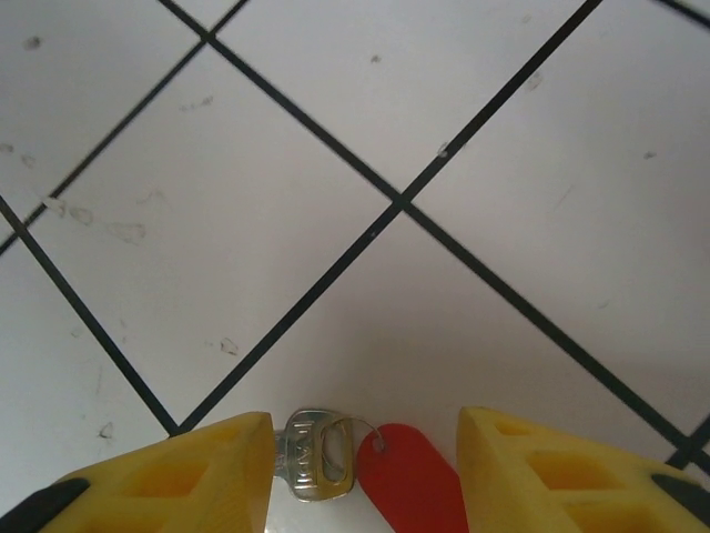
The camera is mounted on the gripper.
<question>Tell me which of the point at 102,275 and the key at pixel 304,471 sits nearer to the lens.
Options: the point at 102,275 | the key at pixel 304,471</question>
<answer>the key at pixel 304,471</answer>
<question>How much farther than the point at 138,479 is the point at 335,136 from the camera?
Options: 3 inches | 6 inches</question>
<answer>3 inches</answer>
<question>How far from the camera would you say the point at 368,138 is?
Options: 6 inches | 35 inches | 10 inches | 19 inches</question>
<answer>6 inches</answer>
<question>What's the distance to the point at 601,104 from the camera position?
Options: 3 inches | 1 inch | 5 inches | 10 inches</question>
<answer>5 inches</answer>
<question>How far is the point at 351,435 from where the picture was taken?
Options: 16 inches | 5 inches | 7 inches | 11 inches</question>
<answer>5 inches</answer>
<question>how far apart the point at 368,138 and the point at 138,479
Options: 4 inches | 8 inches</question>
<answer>4 inches</answer>
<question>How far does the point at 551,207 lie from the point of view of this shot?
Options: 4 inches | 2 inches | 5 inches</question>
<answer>5 inches</answer>
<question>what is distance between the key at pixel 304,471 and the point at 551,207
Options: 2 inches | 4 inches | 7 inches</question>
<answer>4 inches</answer>
